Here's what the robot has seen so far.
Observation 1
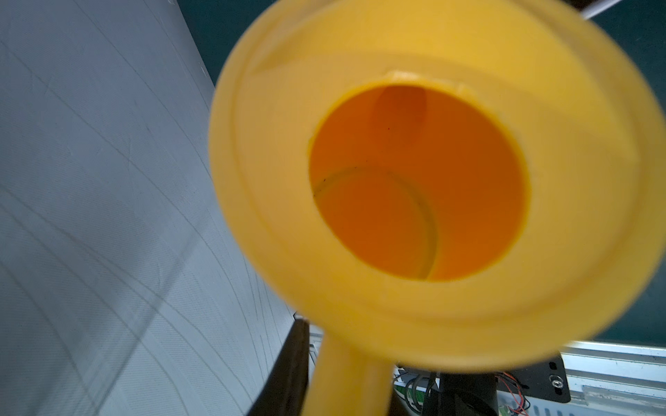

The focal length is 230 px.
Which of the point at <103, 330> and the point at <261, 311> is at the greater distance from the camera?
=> the point at <261, 311>
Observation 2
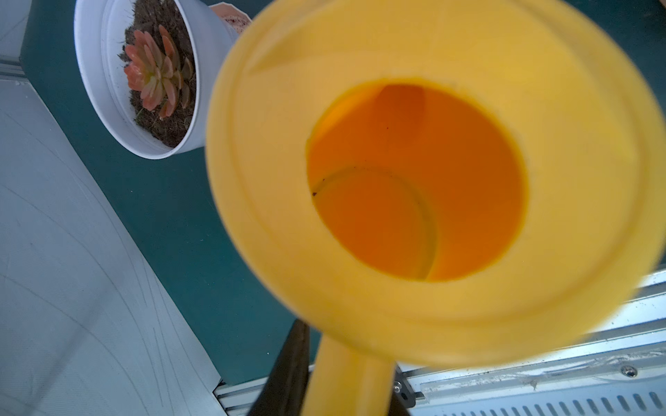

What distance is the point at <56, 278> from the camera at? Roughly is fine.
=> ~38 cm
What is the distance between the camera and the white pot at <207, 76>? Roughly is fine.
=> ~16 cm
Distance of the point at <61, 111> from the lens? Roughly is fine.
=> ~43 cm
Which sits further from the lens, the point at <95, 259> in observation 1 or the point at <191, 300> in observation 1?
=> the point at <191, 300> in observation 1
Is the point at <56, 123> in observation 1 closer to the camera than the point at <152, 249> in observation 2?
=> yes
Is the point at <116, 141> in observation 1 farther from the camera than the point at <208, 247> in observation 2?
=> no
